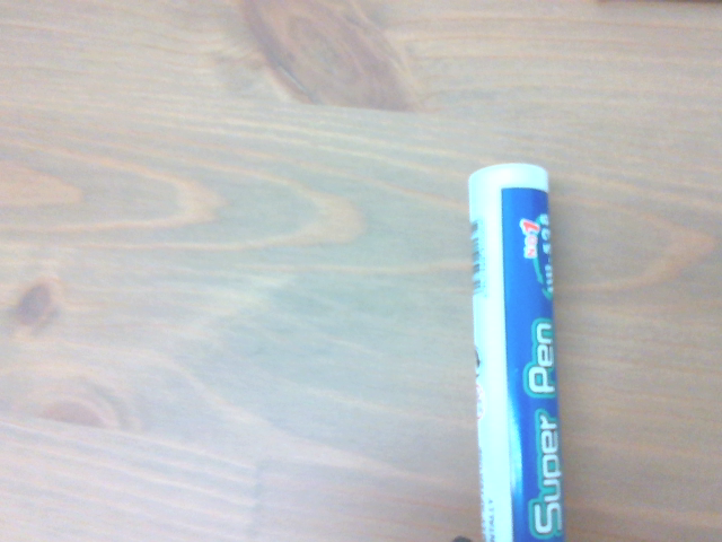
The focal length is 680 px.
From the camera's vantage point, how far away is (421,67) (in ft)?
0.580

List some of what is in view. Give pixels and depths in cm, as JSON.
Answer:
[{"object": "marker", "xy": [521, 373], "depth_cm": 14.3}]

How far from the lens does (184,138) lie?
0.185 meters

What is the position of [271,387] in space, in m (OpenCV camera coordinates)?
(-0.023, 0.031, 0.175)

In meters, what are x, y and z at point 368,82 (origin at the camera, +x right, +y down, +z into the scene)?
(0.002, -0.047, 0.179)

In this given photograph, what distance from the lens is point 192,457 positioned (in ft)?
0.580

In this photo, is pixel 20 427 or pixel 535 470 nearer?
pixel 535 470

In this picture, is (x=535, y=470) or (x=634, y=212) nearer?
(x=535, y=470)

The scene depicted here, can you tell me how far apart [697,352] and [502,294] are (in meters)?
0.051

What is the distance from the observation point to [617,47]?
0.556ft

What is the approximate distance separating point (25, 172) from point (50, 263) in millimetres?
27

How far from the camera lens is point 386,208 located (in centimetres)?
17.5

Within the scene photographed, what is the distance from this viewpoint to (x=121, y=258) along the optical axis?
0.606 ft

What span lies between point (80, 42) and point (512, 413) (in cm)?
15.3

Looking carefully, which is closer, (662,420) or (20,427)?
(662,420)

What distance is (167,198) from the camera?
0.605 feet

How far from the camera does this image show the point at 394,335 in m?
0.171
